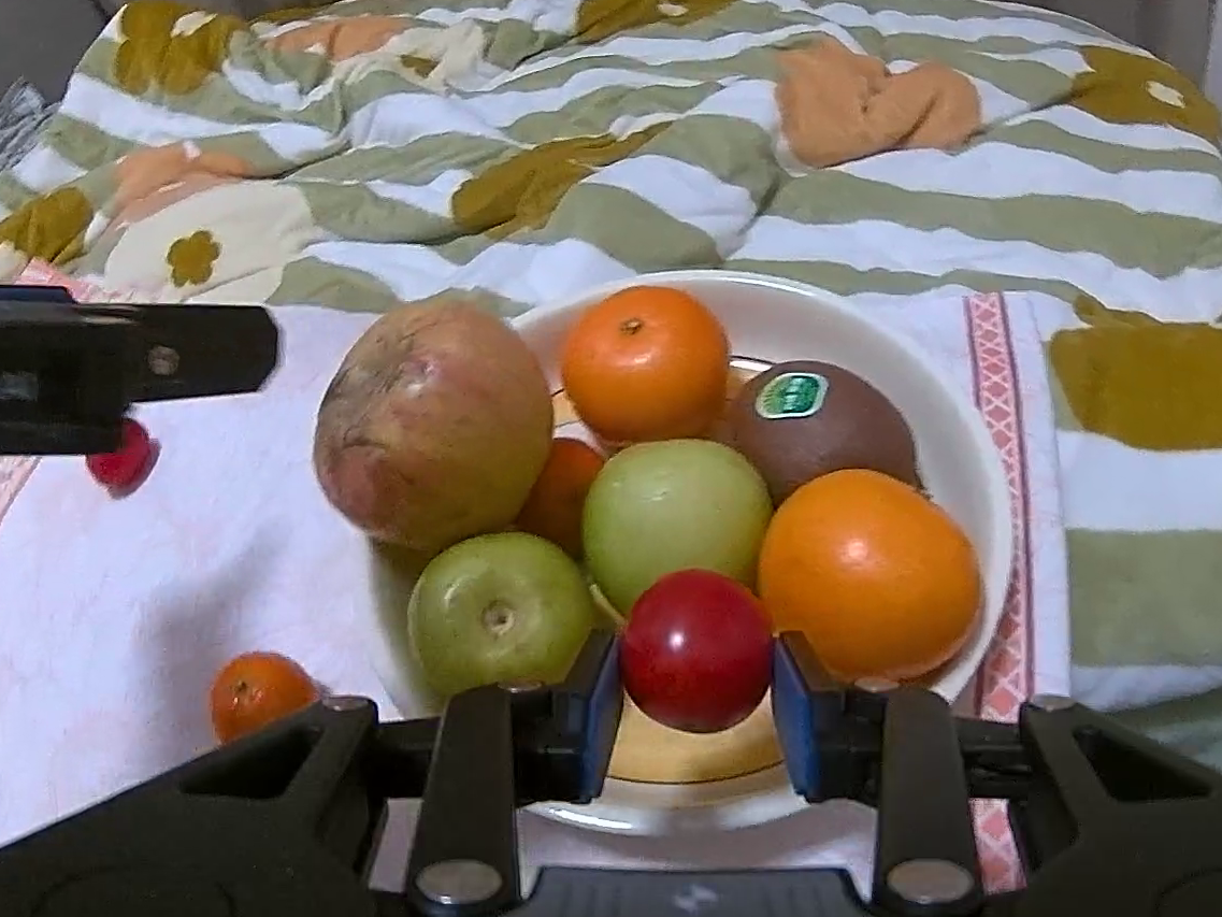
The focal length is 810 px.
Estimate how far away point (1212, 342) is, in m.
0.412
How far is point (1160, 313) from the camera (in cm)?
55.3
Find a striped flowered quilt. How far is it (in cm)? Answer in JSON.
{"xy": [684, 155], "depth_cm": 67.4}
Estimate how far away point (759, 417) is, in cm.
24.1
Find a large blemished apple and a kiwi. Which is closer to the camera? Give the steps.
Large blemished apple: pixel (433, 426), depth ~ 19.7 cm
Kiwi: pixel (823, 429), depth ~ 23.1 cm
Comparison: 19.7 < 23.1
Closer to the camera: large blemished apple
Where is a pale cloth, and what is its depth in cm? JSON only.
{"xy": [146, 574], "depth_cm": 27.6}
